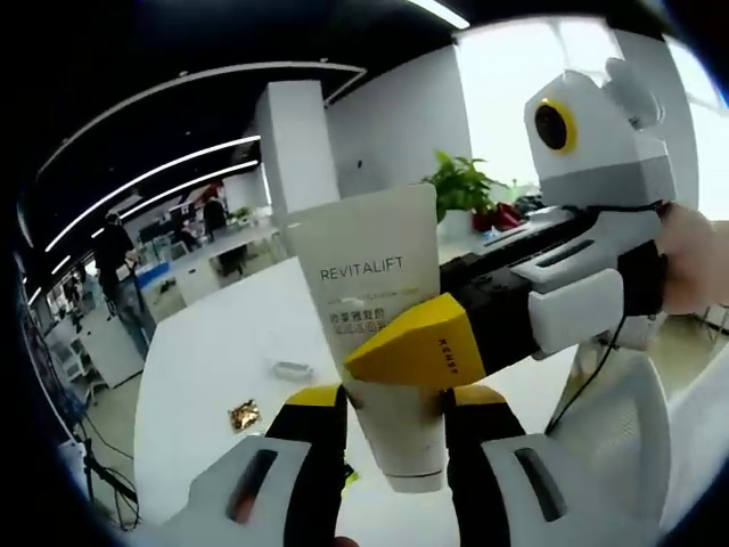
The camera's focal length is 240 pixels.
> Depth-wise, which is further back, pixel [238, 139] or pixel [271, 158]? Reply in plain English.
Pixel [238, 139].
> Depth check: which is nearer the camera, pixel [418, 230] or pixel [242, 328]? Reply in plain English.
Closer: pixel [418, 230]
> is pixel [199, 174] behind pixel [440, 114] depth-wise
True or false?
true
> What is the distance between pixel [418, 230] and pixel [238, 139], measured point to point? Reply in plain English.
roughly 17.1 ft
